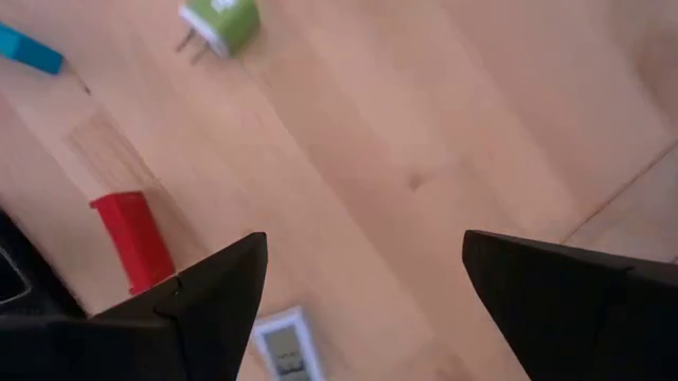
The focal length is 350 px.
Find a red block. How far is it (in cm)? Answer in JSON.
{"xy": [123, 210], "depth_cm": 21.1}
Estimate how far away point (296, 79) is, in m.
0.24
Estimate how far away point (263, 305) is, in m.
0.25
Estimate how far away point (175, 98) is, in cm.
23.7
